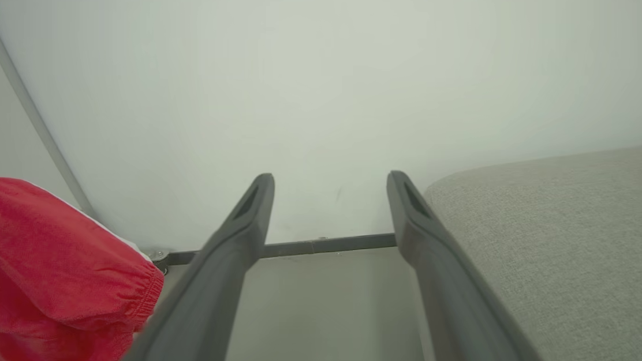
farther from lens, the point at (x=265, y=314) or the point at (x=555, y=49): point at (x=265, y=314)
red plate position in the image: not visible
the point at (x=211, y=267) depth (mm): 71
pixel of the seat: (x=569, y=242)
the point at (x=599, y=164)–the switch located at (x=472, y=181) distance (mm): can't see any switch
